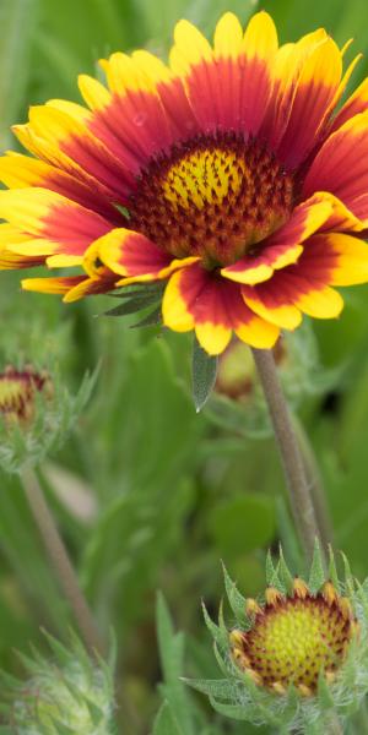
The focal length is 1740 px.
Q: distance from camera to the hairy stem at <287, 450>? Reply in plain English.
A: The hairy stem at <287, 450> sits about 29.9cm away.
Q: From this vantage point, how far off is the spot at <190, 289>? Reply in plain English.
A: 27.8cm, roughly.
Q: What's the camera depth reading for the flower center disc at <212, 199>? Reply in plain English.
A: Approximately 31.0cm.
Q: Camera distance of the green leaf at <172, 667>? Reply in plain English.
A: Depth: 34.0cm.
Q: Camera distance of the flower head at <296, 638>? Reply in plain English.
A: Maybe 27.4cm.
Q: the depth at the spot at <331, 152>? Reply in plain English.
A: The camera is 29.7cm from the spot at <331, 152>.
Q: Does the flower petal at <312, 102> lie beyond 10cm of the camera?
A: yes
